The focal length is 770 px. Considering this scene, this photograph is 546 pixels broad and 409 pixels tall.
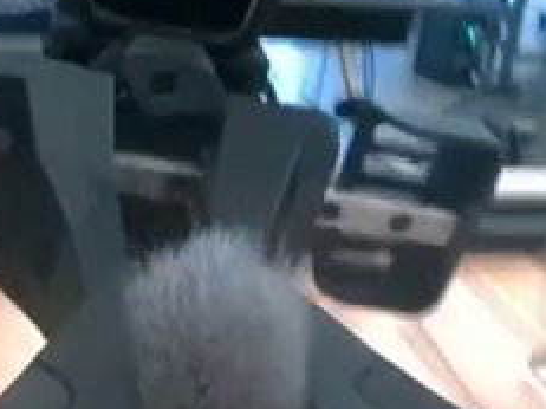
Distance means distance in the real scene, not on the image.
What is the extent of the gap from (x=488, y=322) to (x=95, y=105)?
0.396 m

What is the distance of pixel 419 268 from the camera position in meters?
0.228

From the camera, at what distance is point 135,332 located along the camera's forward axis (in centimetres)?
8.1

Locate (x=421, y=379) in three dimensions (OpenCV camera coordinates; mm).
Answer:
(76, 93, 440)

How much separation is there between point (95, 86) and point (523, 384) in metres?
0.353

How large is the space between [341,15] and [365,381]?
0.874 metres

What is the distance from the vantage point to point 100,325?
8.1cm

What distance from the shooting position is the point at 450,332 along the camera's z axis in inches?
19.36

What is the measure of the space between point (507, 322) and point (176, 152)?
0.371 m

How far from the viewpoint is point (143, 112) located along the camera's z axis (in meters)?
0.189

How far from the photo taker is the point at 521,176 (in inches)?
30.74

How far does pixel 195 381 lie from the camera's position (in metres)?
0.079

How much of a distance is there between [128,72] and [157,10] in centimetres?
2.1

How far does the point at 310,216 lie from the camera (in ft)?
0.597

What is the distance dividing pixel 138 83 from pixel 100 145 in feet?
0.121

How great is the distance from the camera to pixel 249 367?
79 mm

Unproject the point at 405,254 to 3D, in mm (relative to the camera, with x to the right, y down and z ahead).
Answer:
(35, 13, 227)

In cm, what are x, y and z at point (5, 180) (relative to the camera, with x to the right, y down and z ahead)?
(-6.1, -0.5, 16.8)
